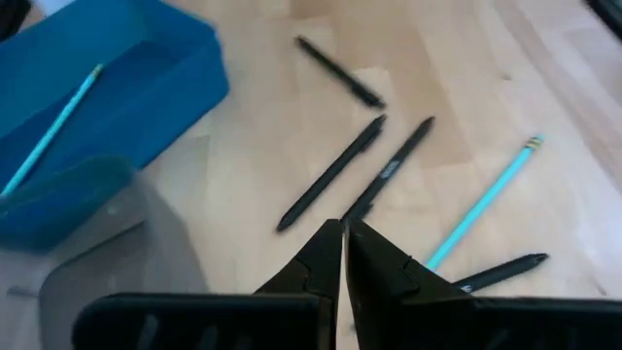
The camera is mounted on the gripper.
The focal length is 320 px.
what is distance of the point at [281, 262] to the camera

24.2 centimeters

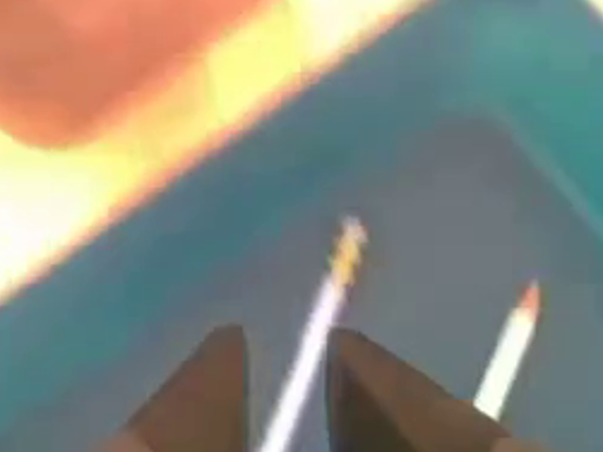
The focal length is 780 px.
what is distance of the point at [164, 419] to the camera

7.6 centimeters

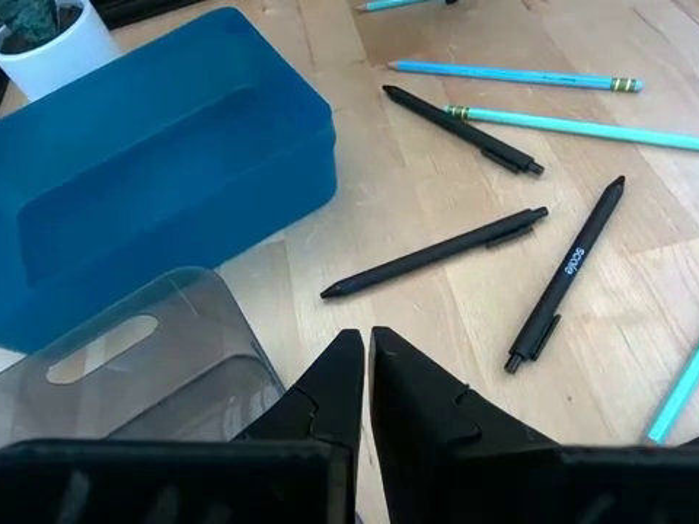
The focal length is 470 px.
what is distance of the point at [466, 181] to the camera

32.0 centimeters

